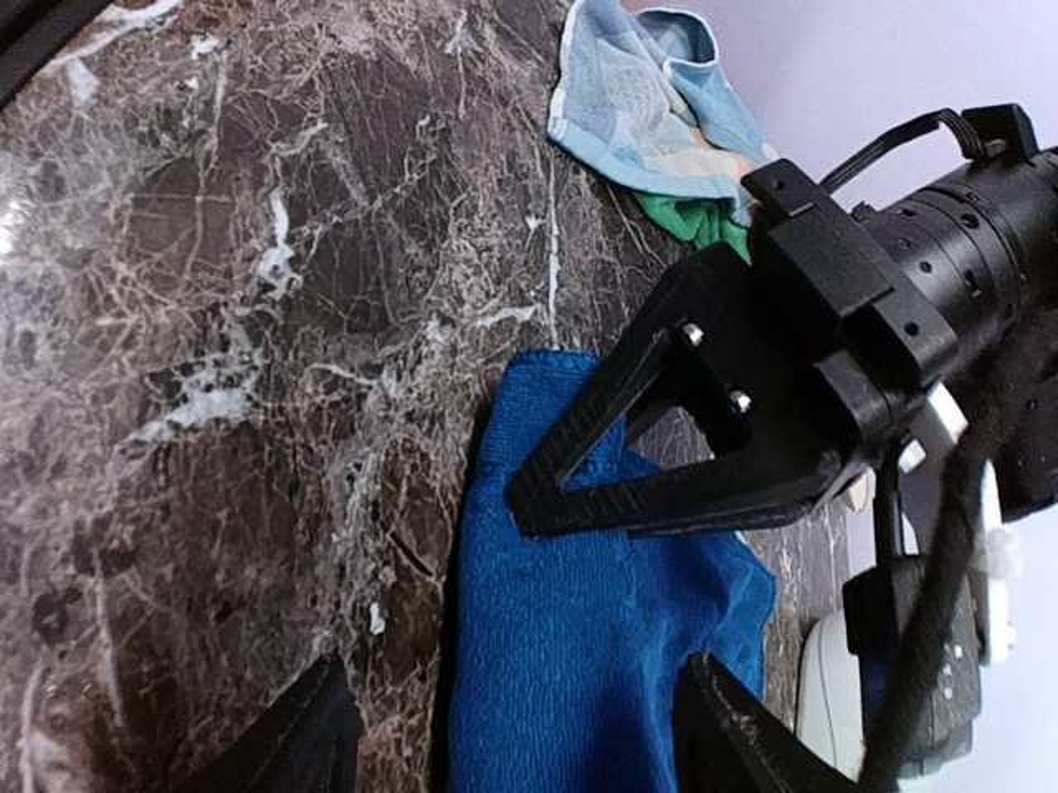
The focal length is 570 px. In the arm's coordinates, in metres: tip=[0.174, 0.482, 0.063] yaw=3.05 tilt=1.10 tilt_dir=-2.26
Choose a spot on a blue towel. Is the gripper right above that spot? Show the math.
Blue towel: pixel (582, 626)
Spot straight below the gripper: (364, 662)
Error right in the picture ≈ 0.041 m
Error up in the picture ≈ 0.010 m
Picture right, in the arm's axes = (cos(yaw), sin(yaw)) = (cos(3.05), sin(3.05)) = (-0.996, 0.091)
Picture up, in the arm's axes = (-sin(yaw), cos(yaw)) = (-0.091, -0.996)
Move = error right × picture right + error up × picture up = 0.041 × (-0.996, 0.091) + 0.010 × (-0.091, -0.996) = (-0.042, -0.006) m
Goal = tip + move = (0.174, 0.482) + (-0.042, -0.006) = (0.132, 0.476) m
Length of the move = √((-0.042)² + (-0.006)²) = 0.042 m
Lined up (within 0.02 m)? 0.042 ≥ 0.02, so no
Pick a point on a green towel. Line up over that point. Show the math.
Green towel: pixel (700, 222)
Spot straight below the gripper: (364, 662)
Error right in the picture ≈ 0.205 m
Error up in the picture ≈ 0.246 m
Picture right, in the arm's axes = (cos(yaw), sin(yaw)) = (cos(3.05), sin(3.05)) = (-0.996, 0.091)
Picture up, in the arm's axes = (-sin(yaw), cos(yaw)) = (-0.091, -0.996)
Move = error right × picture right + error up × picture up = 0.205 × (-0.996, 0.091) + 0.246 × (-0.091, -0.996) = (-0.227, -0.226) m
Goal = tip + move = (0.174, 0.482) + (-0.227, -0.226) = (-0.053, 0.256) m
Length of the move = √((-0.227)² + (-0.226)²) = 0.320 m
Lined up to begin with (within 0.02 m)? 0.320 ≥ 0.02, so no
